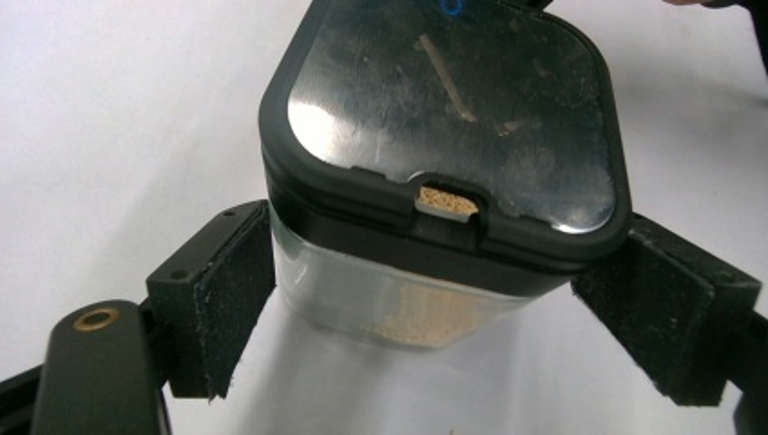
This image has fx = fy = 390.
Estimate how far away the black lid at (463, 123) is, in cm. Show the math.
Actual size ≈ 7.9 cm
Endpoints: (274, 81), (622, 159)
Size in pixels = sqrt((622 - 274)^2 + (159 - 81)^2) = 357 px
Distance = focal length * actual size / size in pixels = 390 * 7.9 / 357 = 8.6 cm
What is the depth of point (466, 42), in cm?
9.8
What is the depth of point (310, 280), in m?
0.10
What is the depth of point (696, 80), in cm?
26.1
